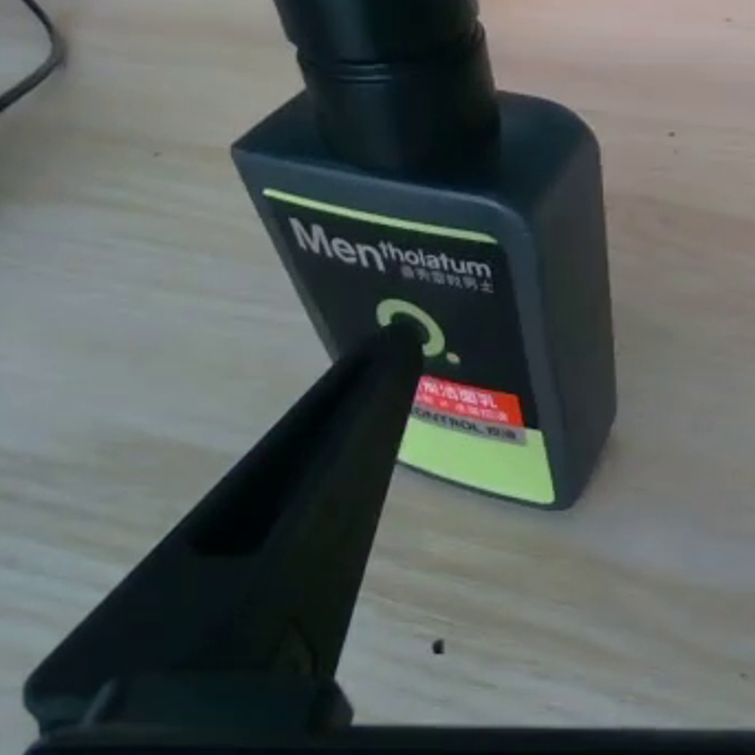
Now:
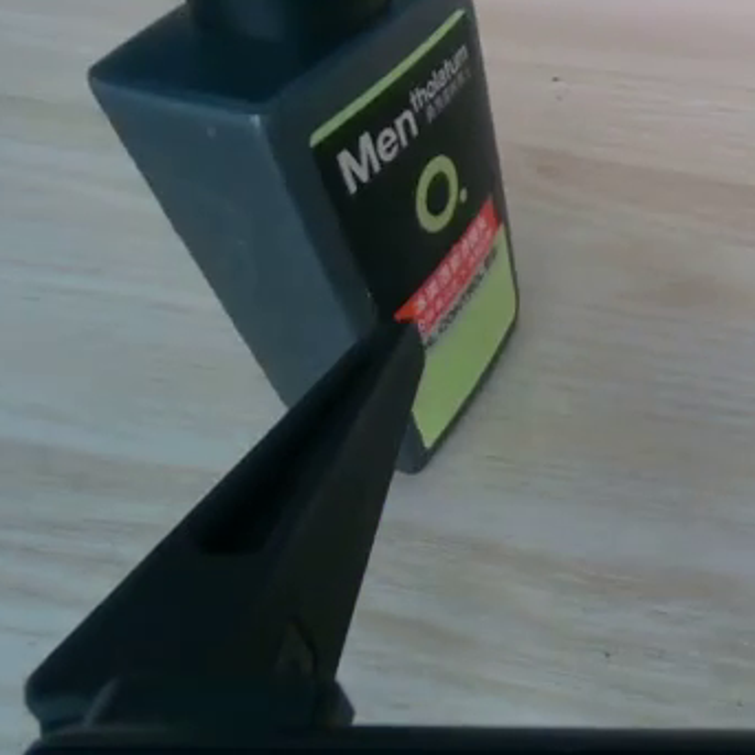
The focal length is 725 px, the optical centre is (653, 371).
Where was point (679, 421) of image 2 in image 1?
out of view
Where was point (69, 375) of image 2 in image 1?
[255, 396]
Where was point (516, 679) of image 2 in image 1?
[654, 689]
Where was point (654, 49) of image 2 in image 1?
out of view
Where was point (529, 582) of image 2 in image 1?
[663, 602]
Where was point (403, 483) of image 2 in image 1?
[547, 506]
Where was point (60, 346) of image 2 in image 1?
[246, 370]
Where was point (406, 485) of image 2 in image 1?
[549, 508]
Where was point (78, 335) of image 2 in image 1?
[260, 361]
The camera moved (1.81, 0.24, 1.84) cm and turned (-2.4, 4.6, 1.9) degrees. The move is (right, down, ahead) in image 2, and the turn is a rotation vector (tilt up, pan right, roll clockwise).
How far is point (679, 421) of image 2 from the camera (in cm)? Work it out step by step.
In image 1: out of view, so can't triangulate
Estimated depth ~ 19.3 cm
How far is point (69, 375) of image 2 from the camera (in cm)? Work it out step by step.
In image 1: (255, 396)
Lens distortion: small
With the camera's turn undone = (255, 396) rotated by (2.4, -4.6, -1.9) degrees = (177, 381)
Disparity in x = 177 - 69 = 108 px
Pixels from centre = 177 - 653 = -476 px
Depth = (focal length * move right - pixels from centre * move ahead) / disparity = (725 * 1.81 - (-476) * 1.84) / 108 = (1312.25 - (-875.84)) / 108 = 2188.09 / 108 = 20.3 cm
